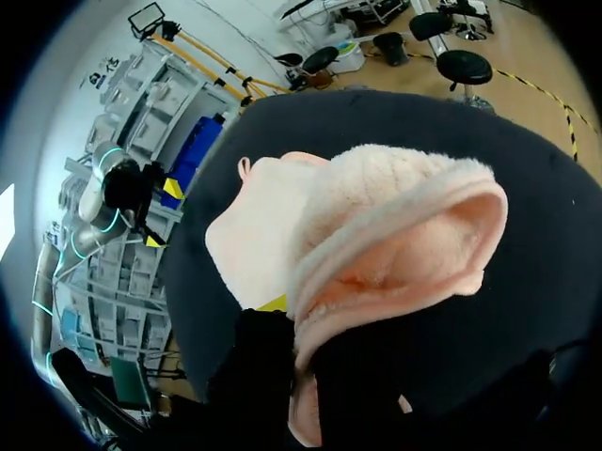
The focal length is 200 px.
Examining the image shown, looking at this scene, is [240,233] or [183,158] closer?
[240,233]

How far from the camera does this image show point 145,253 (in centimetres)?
162.7

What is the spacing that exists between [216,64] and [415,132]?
2.06m

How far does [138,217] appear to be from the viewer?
264 mm

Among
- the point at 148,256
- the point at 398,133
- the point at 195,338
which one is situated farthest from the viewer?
the point at 148,256

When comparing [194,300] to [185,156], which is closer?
[194,300]

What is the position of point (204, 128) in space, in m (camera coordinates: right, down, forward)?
(-0.816, -0.772, 1.316)

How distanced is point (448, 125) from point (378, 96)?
0.11 m

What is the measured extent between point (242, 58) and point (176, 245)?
1977 mm

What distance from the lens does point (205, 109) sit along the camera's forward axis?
1492 millimetres

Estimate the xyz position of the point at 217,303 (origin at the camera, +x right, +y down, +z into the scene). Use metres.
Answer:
(-0.153, 0.139, 0.300)

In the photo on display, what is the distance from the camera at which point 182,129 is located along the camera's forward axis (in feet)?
4.78

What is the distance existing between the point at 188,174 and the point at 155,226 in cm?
73.0

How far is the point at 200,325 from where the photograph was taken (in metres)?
0.32

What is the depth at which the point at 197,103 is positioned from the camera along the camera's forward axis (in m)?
1.41

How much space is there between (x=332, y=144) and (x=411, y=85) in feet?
4.49

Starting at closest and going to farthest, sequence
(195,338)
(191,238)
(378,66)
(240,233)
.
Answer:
(240,233), (195,338), (191,238), (378,66)

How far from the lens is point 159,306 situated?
1886 mm

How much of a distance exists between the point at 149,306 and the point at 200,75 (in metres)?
2.68

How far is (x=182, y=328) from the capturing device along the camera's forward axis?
36.9 centimetres

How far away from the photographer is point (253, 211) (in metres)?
0.25

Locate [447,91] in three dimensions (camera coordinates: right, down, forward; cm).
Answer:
(92.3, -86.4, 82.2)

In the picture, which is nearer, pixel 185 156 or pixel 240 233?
pixel 240 233
